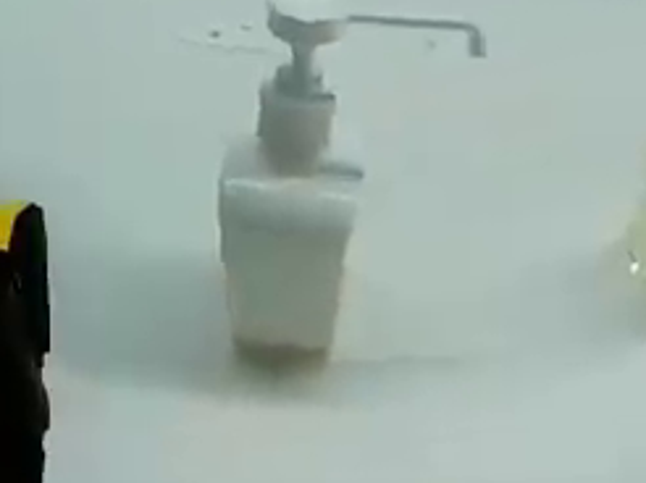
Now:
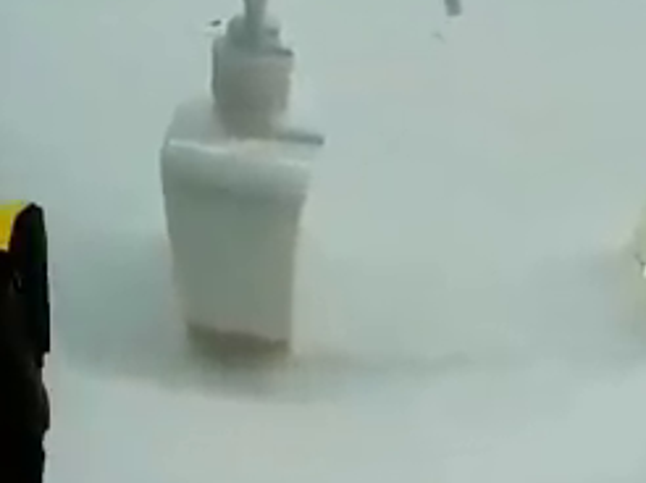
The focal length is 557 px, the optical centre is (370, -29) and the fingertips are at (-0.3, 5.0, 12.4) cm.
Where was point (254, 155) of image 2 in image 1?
[300, 190]
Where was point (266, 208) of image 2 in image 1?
[315, 238]
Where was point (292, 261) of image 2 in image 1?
[339, 285]
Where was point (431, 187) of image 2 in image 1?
[437, 196]
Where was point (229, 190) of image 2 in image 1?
[282, 223]
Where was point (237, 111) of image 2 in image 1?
[284, 150]
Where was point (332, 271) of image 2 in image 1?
[357, 285]
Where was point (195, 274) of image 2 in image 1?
[248, 299]
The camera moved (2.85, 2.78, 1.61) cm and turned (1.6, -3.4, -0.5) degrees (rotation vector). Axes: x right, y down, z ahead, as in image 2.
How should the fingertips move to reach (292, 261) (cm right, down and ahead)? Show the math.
Match in image 1: (339, 285)
Lens distortion: significant, but it mostly cancels in the depth
With the camera's turn undone = (339, 285) rotated by (-1.6, 3.4, 0.5) degrees = (369, 305)
Parallax in x = 369 − 292 = 77 px
Pixels from centre = 369 − 370 = -1 px
Depth = (focal length × move right − pixels from centre × move ahead) / parallax = (557 × 2.85 − (-1) × 1.61) / 77 = (1587.45 − (-1.61)) / 77 = 1589.06 / 77 = 20.6 cm
Right of the camera ≈ -3.2 cm
Down from the camera ≈ 12.0 cm
Offset = (right, down, depth) − fingertips = (-3.2, 12.0, 20.6) − (-0.3, 5.0, 12.4) = (-2.9, 7.0, 8.2) cm
Would closing now pinch that exact spot? no
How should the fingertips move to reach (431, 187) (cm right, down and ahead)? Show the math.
Match in image 1: (437, 196)
Lens distortion: significant, but it mostly cancels in the depth
With the camera's turn undone = (437, 196) rotated by (-1.6, 3.4, 0.5) degrees = (470, 217)
Parallax in x = 470 − 431 = 39 px
Pixels from centre = 470 − 370 = 100 px
Depth = (focal length × move right − pixels from centre × move ahead) / parallax = (557 × 2.85 − 100 × 1.61) / 39 = (1587.45 − 161) / 39 = 1426.45 / 39 = 36.6 cm
Right of the camera ≈ 4.3 cm
Down from the camera ≈ 15.2 cm
Offset = (right, down, depth) − fingertips = (4.3, 15.2, 36.6) − (-0.3, 5.0, 12.4) = (4.6, 10.2, 24.2) cm
Would closing now pinch that exact spot? no
